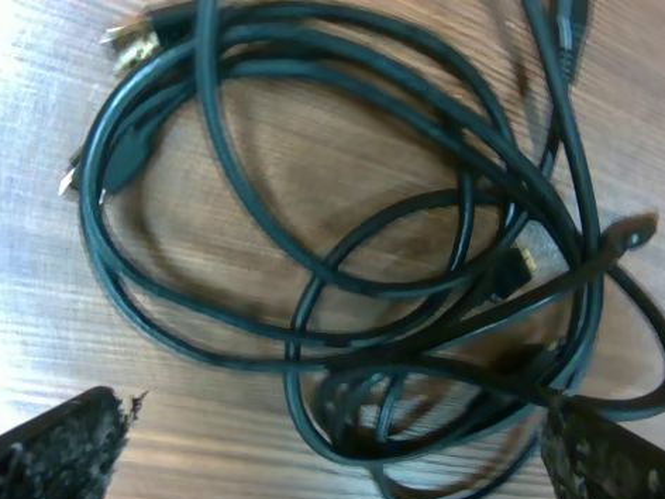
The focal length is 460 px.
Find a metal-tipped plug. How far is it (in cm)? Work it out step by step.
Pixel: (130, 40)
Endpoints: (114, 53), (154, 32)
Apparent size = √((154 − 114)² + (53 − 32)²) = 45 px
Actual size ≈ 1.4 cm
Distance from the camera = focal length × actual size / apparent size = 460 × 1.4 / 45 = 14.3 cm
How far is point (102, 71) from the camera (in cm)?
13.7
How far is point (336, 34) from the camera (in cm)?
15.4
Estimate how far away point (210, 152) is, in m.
0.151
